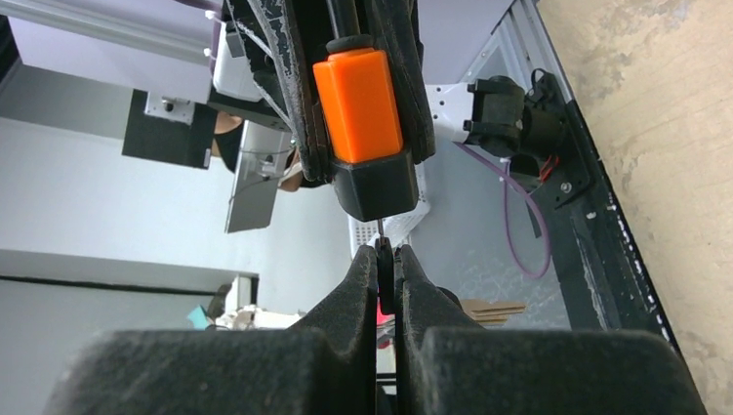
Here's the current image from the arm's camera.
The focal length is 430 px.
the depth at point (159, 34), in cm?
74.6 cm
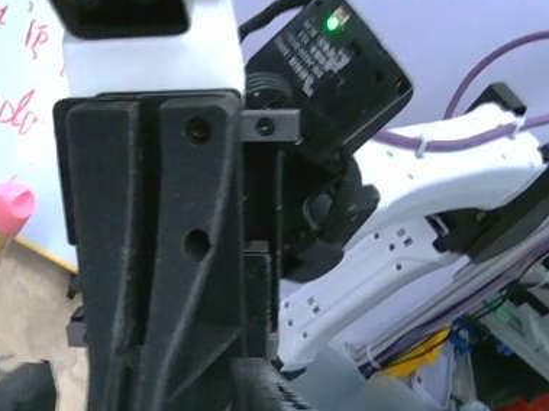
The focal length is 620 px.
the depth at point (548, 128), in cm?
81.7 cm
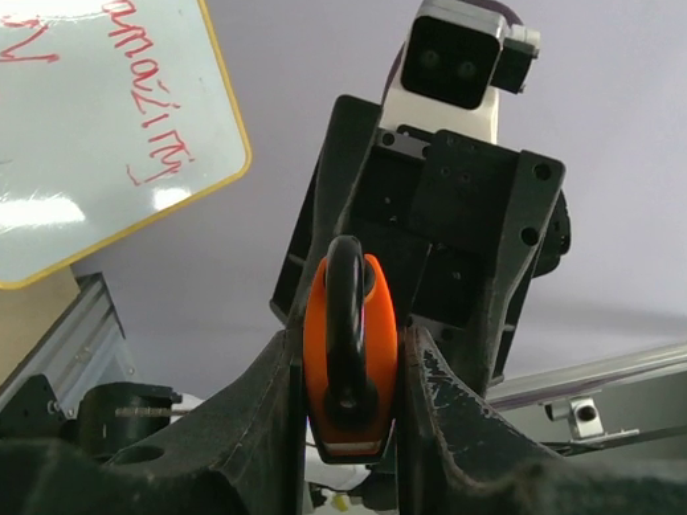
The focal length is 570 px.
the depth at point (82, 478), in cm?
4.1 cm
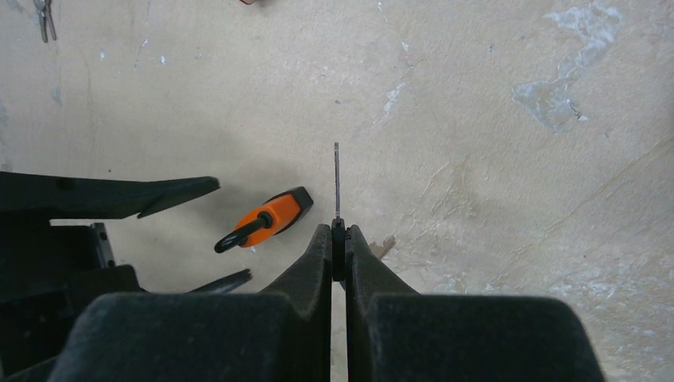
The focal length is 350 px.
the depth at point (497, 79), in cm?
18.2 cm
